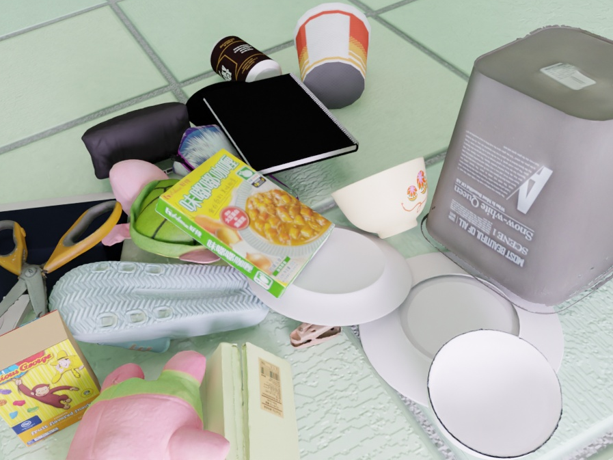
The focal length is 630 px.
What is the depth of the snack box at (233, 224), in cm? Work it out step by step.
Opposite edges: (184, 176), (307, 264)
True size ≈ 17.0 cm
Apparent size = √((307 - 184)² + (264 - 176)²) = 151 px
Depth = focal length · true size / apparent size = 630 · 17.0 / 151 = 70.9 cm
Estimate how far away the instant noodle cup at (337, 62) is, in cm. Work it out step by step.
Opposite edges: (332, 2), (332, 109)
True size ≈ 16.6 cm
Apparent size = 109 - 2 = 107 px
Depth = focal length · true size / apparent size = 630 · 16.6 / 107 = 97.7 cm
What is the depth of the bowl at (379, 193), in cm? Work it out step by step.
Opposite edges: (335, 202), (425, 166)
True size ≈ 11.8 cm
Apparent size = √((425 - 335)² + (202 - 166)²) = 97 px
Depth = focal length · true size / apparent size = 630 · 11.8 / 97 = 76.6 cm
